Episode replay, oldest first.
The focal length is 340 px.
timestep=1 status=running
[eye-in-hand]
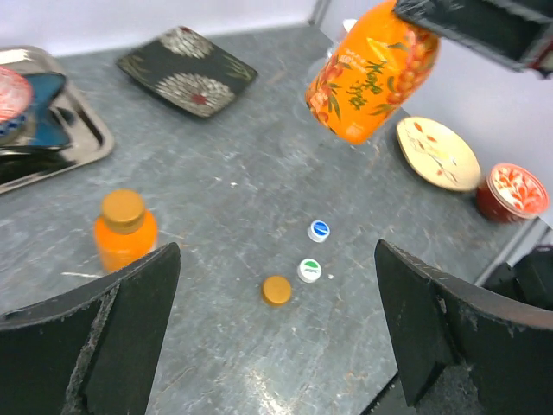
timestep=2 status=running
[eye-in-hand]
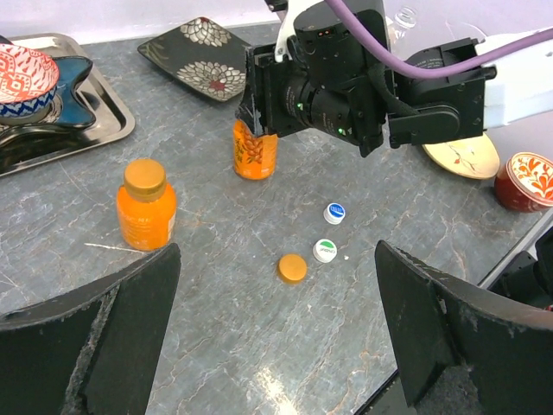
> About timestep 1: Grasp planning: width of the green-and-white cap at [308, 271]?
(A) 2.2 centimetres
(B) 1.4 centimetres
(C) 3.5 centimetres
(C)
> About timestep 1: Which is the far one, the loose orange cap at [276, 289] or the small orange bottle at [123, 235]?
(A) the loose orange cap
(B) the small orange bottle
(A)
